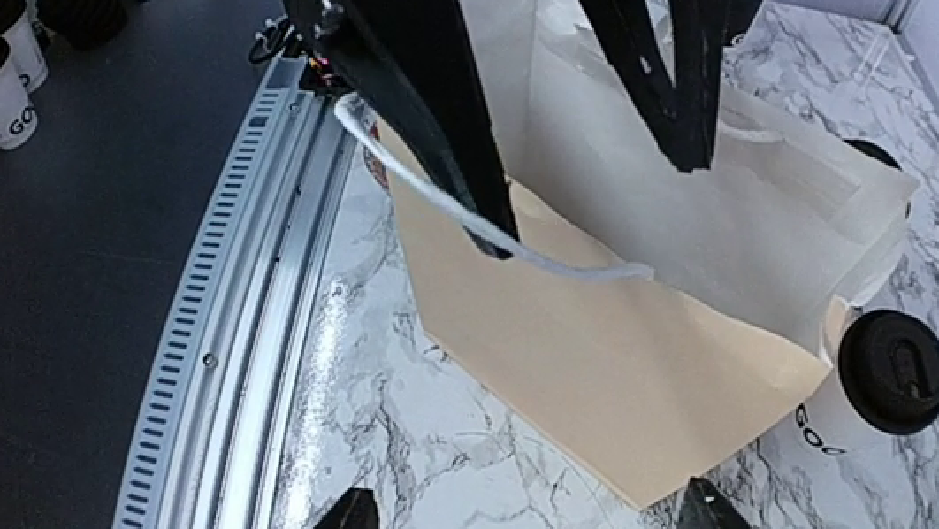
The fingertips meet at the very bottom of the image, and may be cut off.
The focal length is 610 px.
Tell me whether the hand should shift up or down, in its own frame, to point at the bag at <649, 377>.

down

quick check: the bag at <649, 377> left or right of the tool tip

right

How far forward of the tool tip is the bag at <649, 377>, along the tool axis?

124 millimetres

